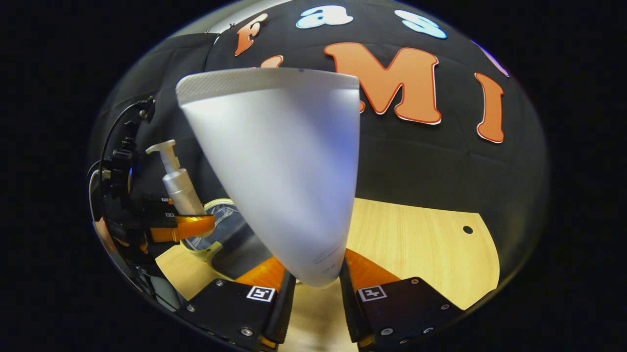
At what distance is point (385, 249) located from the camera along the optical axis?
1.299ft

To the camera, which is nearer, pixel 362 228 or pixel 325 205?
pixel 325 205

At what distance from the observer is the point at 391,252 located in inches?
14.91

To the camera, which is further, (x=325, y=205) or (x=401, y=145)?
(x=401, y=145)

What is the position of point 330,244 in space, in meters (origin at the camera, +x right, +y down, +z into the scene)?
(0.009, 0.039, 0.077)

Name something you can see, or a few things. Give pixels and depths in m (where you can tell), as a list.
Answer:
- pump bottle (177,183)
- white tube (284,171): 0.048 m
- suitcase (220,230)

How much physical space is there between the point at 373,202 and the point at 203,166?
765 mm

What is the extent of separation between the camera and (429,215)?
0.49 meters

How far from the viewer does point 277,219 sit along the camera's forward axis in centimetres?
5.7

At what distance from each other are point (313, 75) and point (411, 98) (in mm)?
486

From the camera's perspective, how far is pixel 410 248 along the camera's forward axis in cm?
37.7

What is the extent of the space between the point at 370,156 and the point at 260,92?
0.54 metres

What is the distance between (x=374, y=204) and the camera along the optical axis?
61.3 cm

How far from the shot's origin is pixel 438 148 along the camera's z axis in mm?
390

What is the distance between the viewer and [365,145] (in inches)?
19.83

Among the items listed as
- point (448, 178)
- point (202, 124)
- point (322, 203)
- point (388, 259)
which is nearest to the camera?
point (202, 124)

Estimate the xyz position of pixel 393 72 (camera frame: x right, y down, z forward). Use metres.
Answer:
(0.236, -0.373, 0.314)

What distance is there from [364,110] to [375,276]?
0.49 m
